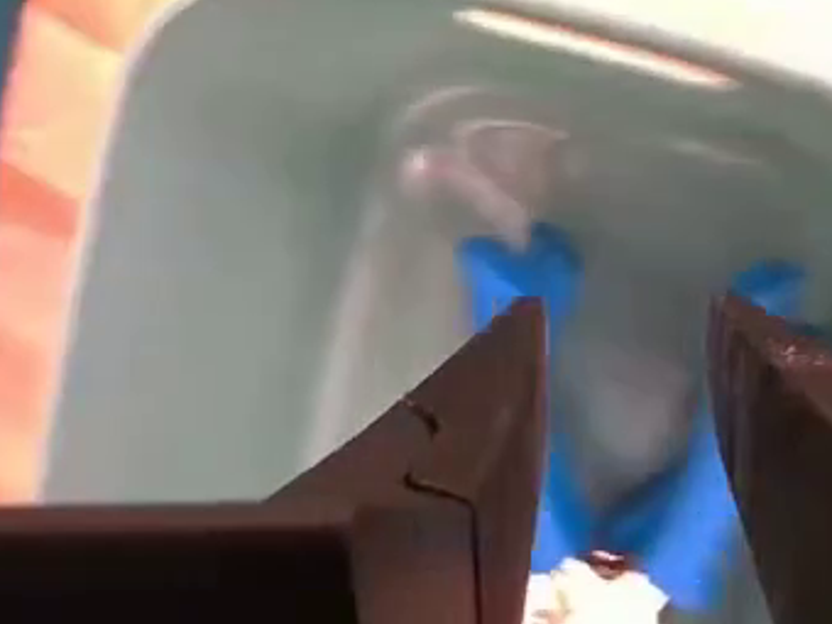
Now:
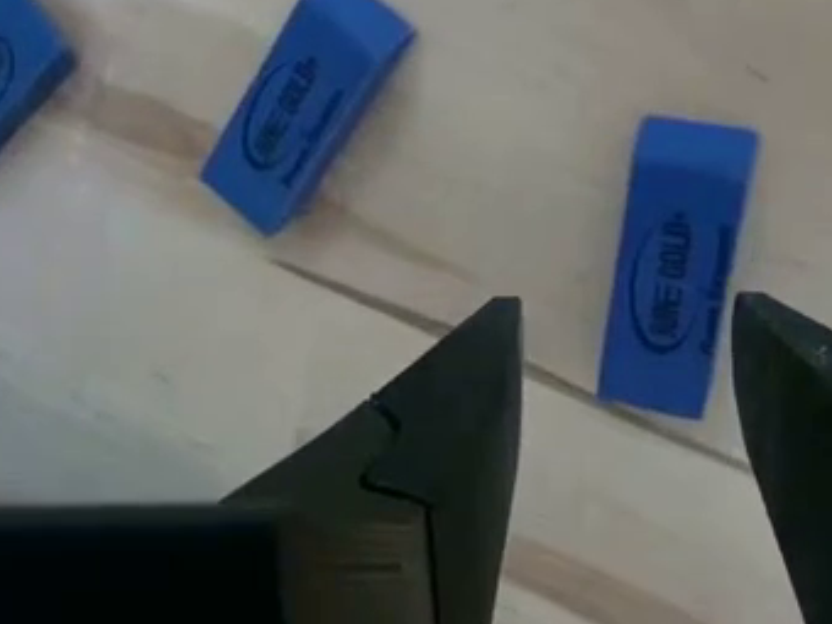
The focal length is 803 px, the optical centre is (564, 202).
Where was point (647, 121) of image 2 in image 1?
out of view
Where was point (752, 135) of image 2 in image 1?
out of view
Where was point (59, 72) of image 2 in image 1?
out of view
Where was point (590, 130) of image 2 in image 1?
out of view
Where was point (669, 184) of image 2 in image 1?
out of view
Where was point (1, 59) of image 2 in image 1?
out of view
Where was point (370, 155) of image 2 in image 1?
out of view
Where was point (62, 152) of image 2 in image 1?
out of view
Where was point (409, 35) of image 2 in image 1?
out of view
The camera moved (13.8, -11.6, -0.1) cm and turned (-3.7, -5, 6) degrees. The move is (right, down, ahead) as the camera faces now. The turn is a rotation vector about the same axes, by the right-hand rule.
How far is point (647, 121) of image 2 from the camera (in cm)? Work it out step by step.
In image 1: out of view, so can't triangulate
Depth ~ 13.1 cm
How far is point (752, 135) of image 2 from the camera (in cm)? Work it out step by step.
In image 1: out of view, so can't triangulate
Depth ~ 12.6 cm
